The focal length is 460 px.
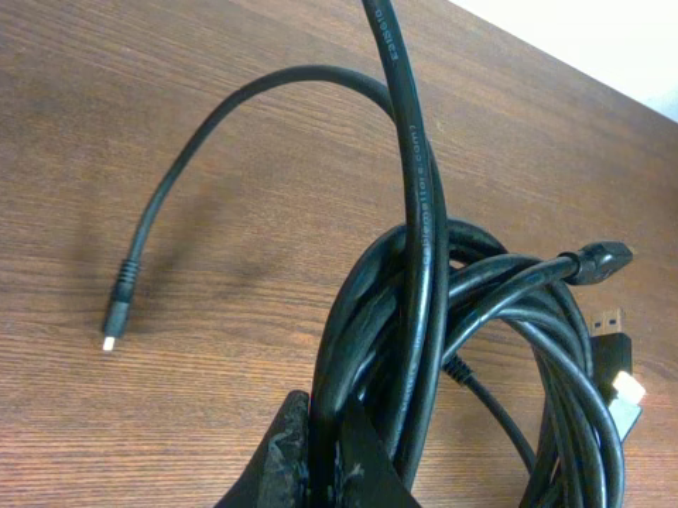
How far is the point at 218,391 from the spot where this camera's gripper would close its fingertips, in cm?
18.4

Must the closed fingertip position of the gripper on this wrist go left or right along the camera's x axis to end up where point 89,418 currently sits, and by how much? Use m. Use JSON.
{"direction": "left", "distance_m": 0.123}

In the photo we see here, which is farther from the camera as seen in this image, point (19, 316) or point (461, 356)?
point (461, 356)

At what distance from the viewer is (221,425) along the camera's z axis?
25.5cm

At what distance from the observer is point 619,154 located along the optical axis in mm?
615

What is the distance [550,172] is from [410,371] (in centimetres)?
48.8

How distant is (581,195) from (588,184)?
0.028m

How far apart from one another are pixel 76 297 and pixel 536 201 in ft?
1.402

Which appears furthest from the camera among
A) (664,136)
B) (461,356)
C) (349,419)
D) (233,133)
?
(664,136)

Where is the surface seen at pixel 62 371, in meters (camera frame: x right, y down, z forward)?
(-0.139, 0.060, 0.227)

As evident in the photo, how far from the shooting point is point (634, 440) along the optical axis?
42.3cm

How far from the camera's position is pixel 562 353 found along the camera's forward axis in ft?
0.420

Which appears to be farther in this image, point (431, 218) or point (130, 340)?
point (130, 340)

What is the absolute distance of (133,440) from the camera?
0.232 meters

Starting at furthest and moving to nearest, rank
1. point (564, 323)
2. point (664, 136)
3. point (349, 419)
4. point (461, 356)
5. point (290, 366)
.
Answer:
1. point (664, 136)
2. point (461, 356)
3. point (290, 366)
4. point (564, 323)
5. point (349, 419)

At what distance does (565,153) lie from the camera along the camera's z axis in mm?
544

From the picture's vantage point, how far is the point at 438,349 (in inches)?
3.79

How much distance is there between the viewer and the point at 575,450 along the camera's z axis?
14.3 centimetres

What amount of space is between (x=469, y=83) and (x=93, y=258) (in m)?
0.415

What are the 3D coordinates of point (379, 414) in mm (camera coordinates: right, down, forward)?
(8, 33, 94)

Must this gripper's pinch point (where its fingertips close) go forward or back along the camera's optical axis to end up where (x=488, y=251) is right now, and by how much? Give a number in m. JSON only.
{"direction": "forward", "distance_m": 0.030}

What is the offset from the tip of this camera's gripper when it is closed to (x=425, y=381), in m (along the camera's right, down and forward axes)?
(0.020, -0.008, -0.001)

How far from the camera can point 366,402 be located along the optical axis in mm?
95

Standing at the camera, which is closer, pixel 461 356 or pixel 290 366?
pixel 290 366

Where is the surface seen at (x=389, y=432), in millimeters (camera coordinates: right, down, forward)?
(10, 36, 92)

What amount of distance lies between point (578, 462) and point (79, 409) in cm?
22.0

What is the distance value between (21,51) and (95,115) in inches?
2.19
